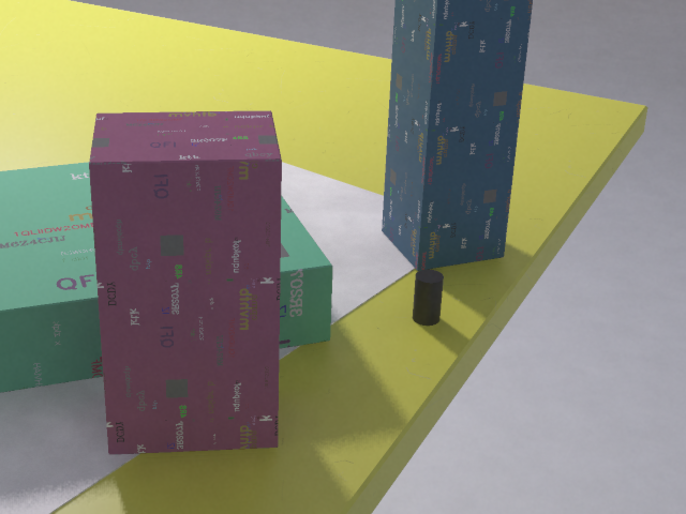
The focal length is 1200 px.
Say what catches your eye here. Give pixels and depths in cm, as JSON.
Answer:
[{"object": "cap", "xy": [428, 297], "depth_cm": 76.2}, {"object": "box", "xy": [188, 278], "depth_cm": 59.5}]

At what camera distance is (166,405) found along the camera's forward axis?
62.9 cm

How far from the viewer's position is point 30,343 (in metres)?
0.68

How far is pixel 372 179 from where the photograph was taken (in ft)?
3.19

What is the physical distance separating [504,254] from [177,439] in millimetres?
319

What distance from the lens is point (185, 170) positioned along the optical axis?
568 millimetres

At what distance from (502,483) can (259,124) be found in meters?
1.16

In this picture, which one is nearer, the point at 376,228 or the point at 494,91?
the point at 494,91

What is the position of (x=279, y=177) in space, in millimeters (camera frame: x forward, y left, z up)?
(575, 31, 38)

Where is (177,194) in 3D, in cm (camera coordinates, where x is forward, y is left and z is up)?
(57.3, 7.9, 3.0)

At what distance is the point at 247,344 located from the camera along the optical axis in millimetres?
617

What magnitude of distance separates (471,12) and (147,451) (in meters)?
0.34

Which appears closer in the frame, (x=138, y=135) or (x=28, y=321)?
(x=138, y=135)

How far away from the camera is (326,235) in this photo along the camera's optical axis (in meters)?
0.88

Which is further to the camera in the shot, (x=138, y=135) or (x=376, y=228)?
(x=376, y=228)

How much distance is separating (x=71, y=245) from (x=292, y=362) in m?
0.15

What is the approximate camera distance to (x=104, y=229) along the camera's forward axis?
1.892ft

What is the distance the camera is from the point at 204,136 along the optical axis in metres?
0.59
